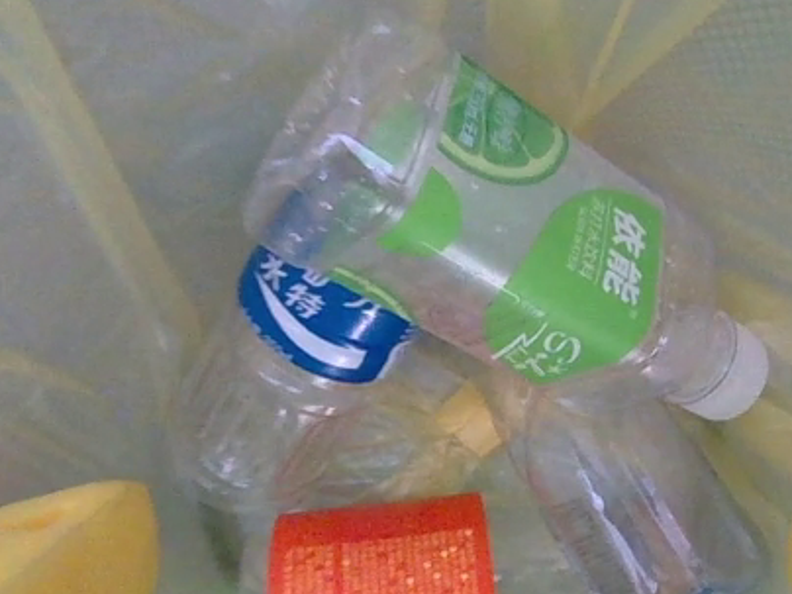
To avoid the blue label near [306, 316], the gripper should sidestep right.
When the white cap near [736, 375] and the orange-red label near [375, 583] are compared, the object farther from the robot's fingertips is the orange-red label.
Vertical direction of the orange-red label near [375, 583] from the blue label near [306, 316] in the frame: down
